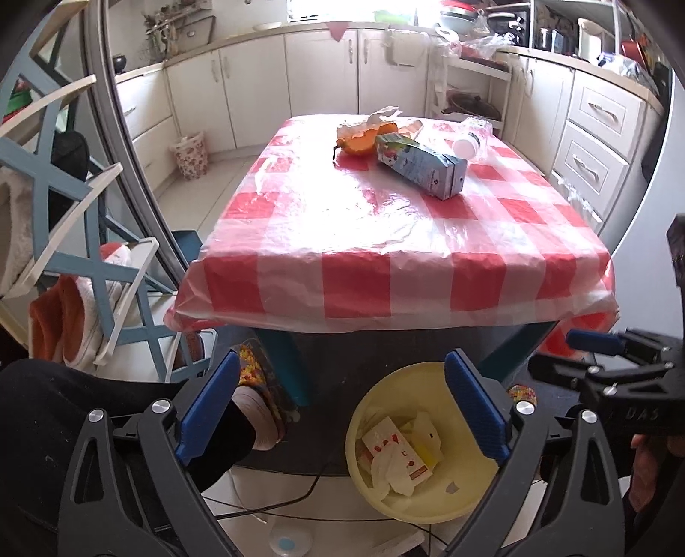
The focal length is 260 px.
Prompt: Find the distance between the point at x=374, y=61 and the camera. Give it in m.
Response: Approximately 1.006 m

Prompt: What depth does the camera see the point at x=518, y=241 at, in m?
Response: Approximately 0.228 m

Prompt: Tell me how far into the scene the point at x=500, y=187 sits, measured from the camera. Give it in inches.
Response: Approximately 12.3 in

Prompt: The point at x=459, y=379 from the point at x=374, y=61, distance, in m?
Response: Approximately 1.473 m

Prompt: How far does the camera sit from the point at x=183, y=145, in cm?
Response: Approximately 115.7 cm

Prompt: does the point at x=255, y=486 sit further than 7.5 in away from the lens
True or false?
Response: True

